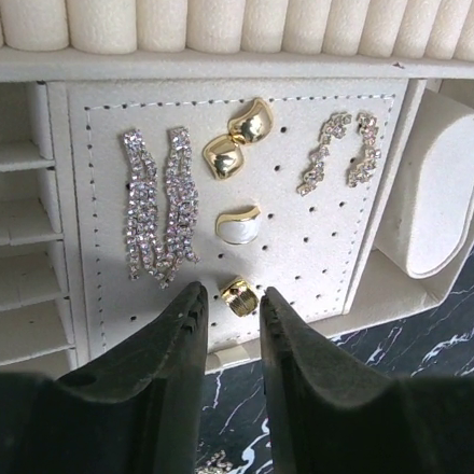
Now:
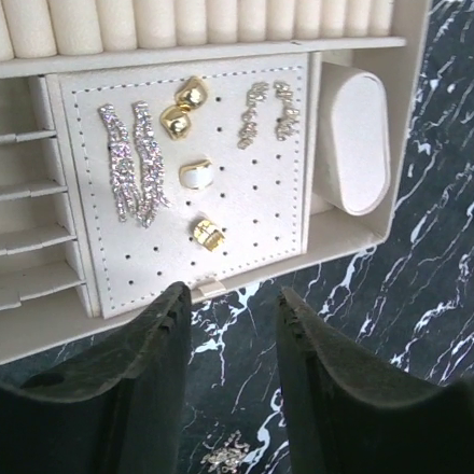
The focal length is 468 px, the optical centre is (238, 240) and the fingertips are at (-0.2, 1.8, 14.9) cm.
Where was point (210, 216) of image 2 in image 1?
[244, 272]
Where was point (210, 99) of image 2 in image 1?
[274, 130]
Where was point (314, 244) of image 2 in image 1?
[358, 303]
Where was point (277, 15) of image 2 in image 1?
[379, 22]
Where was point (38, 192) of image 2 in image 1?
[21, 239]
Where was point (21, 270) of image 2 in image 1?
out of view
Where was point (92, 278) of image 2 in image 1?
[84, 342]
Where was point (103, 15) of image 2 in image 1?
out of view
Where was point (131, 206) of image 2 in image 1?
[147, 261]
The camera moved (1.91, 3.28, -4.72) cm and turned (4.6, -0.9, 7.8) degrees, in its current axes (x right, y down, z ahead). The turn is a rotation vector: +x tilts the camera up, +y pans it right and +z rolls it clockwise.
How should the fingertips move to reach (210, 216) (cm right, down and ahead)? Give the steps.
Same point in image 1: (244, 272)
Lens distortion: small
Without the rotation = (244, 272) rotated by (-4.6, 0.9, -7.8) degrees = (258, 308)
Disparity in y = 308 - 216 = 92 px
Pixels from centre = 308 - 240 = 68 px
Depth = (focal length · move down - pixels from centre · move ahead) / disparity = (468 · 3.28 - 68 · (-4.72)) / 92 = (1535.04 - (-320.96)) / 92 = 1856 / 92 = 20.2 cm
Right of the camera = (x - centre x) · depth / focal length = (210 - 238) · 20.2 / 468 = -1.2 cm
Down from the camera = (y - centre y) · depth / focal length = (216 - 240) · 20.2 / 468 = -1.0 cm
From the fingertips = (right, down, depth) - fingertips = (-1.2, -1.0, 20.2) - (-0.2, 1.8, 14.9) = (-1.0, -2.8, 5.3) cm
Would closing now pinch that exact spot? no
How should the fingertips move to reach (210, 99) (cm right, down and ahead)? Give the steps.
Same point in image 1: (274, 130)
Lens distortion: small
Without the rotation = (274, 130) rotated by (-4.6, 0.9, -7.8) degrees = (268, 165)
Disparity in y = 165 - 99 = 66 px
Pixels from centre = 165 - 240 = -75 px
Depth = (focal length · move down - pixels from centre · move ahead) / disparity = (468 · 3.28 - (-75) · (-4.72)) / 66 = (1535.04 - 354) / 66 = 1181.04 / 66 = 17.9 cm
Right of the camera = (x - centre x) · depth / focal length = (210 - 238) · 17.9 / 468 = -1.1 cm
Down from the camera = (y - centre y) · depth / focal length = (99 - 240) · 17.9 / 468 = -5.4 cm
From the fingertips = (right, down, depth) - fingertips = (-1.1, -5.4, 17.9) - (-0.2, 1.8, 14.9) = (-0.9, -7.2, 3.0) cm
Would closing now pinch that exact spot? no
